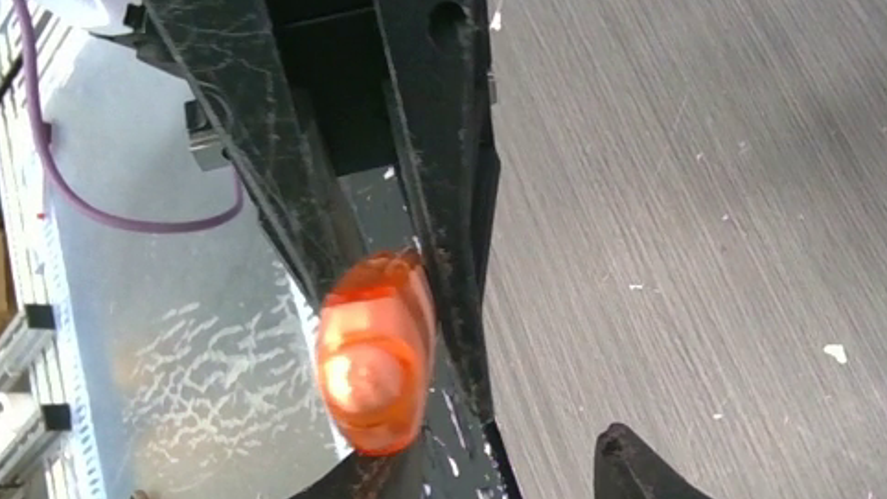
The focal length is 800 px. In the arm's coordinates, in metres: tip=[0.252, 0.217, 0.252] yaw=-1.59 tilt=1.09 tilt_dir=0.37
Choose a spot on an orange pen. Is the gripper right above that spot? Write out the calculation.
Orange pen: at (380, 312)
Where the gripper would land: (836, 423)
Offset right in the image ≈ 0.018 m (as if seen from straight overhead; perspective puts the point's pixel left of the landing spot)
Offset up in the image ≈ 0.017 m
Image right, in the arm's axes = (cos(yaw), sin(yaw)) = (cos(-1.59), sin(-1.59)) = (-0.019, -1.000)
Image up, in the arm's axes = (-sin(yaw), cos(yaw)) = (1.000, -0.019)
Move = offset right * image right + offset up * image up = 0.018 * (-0.019, -1.000) + 0.017 * (1.000, -0.019) = (0.017, -0.018) m
New position = tip + move = (0.252, 0.217) + (0.017, -0.018) = (0.269, 0.199) m
Distance to move = sqrt(0.017^2 + (-0.018)^2) = 0.025 m
Lined up (within 0.02 m)? 0.025 >= 0.02, so no
